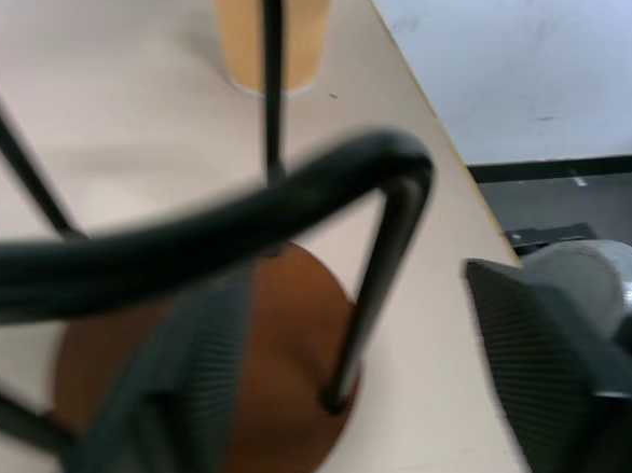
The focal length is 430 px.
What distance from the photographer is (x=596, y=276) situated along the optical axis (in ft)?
0.991

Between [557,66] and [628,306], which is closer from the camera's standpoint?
[628,306]

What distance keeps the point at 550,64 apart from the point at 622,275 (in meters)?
0.740

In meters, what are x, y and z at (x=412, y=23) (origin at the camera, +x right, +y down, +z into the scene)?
(0.171, -0.379, 0.753)

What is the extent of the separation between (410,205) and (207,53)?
0.868 feet

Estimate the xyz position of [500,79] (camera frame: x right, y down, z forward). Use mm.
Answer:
(380, -325, 875)

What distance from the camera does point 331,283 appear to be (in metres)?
0.177

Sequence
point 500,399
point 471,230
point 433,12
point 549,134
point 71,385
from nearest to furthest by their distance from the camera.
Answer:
point 500,399 → point 71,385 → point 471,230 → point 433,12 → point 549,134

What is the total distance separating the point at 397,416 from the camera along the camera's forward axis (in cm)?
15.6

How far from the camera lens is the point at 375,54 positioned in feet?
0.999

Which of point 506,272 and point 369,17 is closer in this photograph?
point 506,272

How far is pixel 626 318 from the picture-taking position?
0.288 metres

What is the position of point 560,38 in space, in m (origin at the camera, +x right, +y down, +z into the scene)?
(0.476, -0.387, 0.826)

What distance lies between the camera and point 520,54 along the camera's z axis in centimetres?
83.8

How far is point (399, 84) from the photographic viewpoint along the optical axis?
0.936 feet

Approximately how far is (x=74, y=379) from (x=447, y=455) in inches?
5.23

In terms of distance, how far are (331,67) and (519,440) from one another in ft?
0.862

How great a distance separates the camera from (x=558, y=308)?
7.0 cm

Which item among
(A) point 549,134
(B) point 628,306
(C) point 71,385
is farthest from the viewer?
(A) point 549,134

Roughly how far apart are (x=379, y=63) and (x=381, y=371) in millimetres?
220

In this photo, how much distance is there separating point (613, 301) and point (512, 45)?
694 millimetres

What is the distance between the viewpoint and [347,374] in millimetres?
138

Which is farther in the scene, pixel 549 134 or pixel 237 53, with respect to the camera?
pixel 549 134
